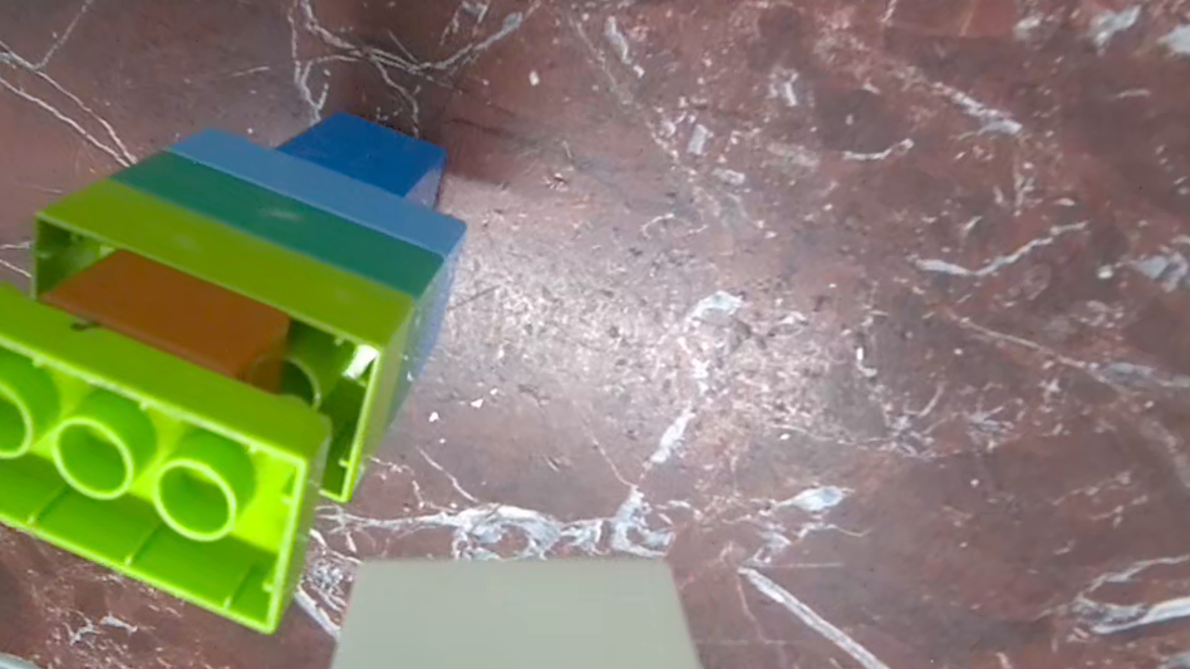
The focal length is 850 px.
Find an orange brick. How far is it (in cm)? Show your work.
Location: (171, 310)
Endpoints: (76, 273), (284, 355)
Apparent size = √((284 − 76)² + (355 − 273)²) = 224 px
True size ≈ 3.4 cm
Depth = focal length × true size ÷ apparent size = 850 × 3.4 ÷ 224 = 12.9 cm
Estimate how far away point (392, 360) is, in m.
0.15
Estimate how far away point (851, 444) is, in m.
0.24
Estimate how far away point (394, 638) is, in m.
0.07
